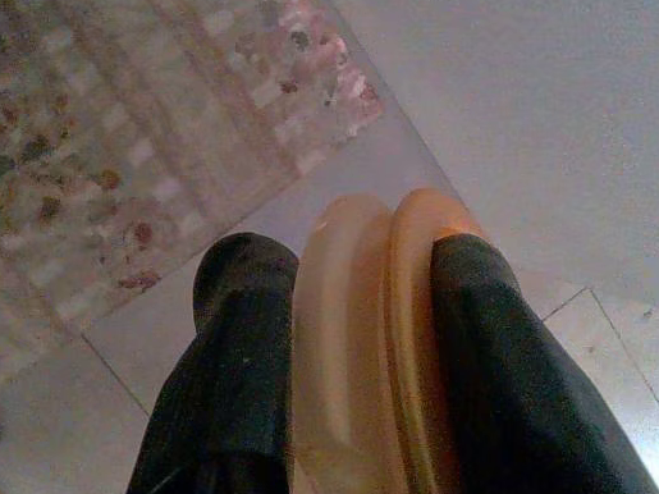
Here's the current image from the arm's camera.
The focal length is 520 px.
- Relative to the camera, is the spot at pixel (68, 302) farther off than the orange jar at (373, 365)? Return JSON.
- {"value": true}
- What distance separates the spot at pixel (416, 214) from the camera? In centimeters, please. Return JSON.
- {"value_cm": 8.9}
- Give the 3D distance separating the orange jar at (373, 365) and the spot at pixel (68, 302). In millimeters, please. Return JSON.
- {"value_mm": 672}
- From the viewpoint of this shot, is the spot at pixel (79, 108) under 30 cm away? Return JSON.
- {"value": false}
